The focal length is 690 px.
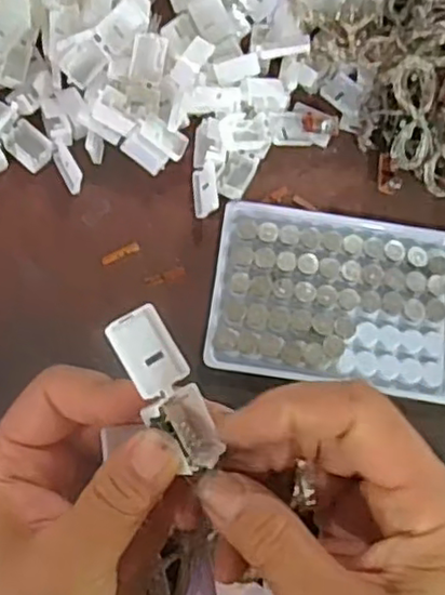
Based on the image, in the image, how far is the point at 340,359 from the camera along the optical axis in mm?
358

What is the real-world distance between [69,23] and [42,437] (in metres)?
0.254

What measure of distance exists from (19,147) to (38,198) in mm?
32

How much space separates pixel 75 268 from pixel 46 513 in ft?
0.532

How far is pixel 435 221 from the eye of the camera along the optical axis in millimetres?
396

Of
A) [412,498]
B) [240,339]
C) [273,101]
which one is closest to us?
[412,498]

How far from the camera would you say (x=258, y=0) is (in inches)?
15.98

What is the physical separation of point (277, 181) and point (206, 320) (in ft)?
0.310

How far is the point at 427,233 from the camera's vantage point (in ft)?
1.269

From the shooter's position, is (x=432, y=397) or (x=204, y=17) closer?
(x=432, y=397)

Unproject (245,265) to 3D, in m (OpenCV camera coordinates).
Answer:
(0.012, -0.017, 0.371)

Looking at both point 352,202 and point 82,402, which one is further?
point 352,202

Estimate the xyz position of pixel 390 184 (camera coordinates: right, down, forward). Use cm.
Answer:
(9.3, -6.3, 38.6)

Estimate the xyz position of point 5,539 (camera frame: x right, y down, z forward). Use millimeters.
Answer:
(-72, 81, 228)

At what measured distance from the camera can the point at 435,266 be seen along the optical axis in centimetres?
37.8

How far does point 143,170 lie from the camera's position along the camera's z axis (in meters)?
0.387

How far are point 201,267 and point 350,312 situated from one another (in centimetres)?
8.2

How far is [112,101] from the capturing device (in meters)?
0.379

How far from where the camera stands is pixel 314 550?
0.691 ft

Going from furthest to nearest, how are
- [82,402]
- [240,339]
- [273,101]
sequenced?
1. [273,101]
2. [240,339]
3. [82,402]

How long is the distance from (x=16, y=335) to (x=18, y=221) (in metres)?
0.066

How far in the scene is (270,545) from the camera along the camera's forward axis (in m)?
0.211
